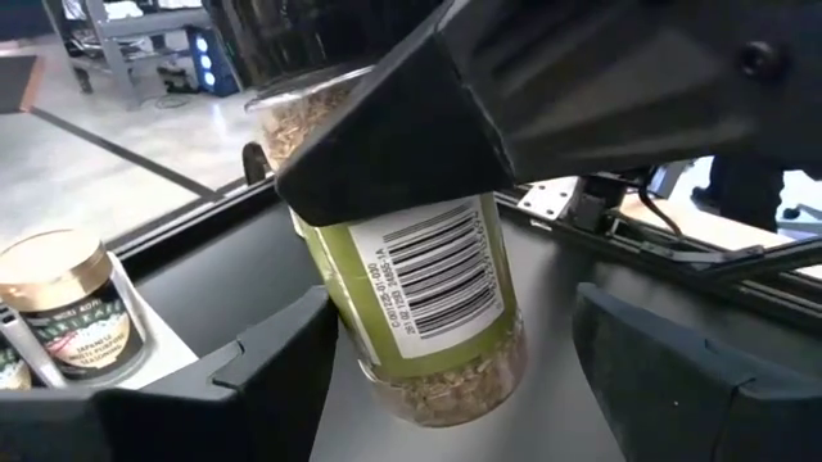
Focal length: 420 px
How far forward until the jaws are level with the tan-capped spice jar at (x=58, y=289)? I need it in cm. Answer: 12.6 cm
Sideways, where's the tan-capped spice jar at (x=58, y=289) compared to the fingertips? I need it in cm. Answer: 22.8 cm to the left
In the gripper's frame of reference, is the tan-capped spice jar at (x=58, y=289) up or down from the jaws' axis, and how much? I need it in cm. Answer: 6.1 cm down
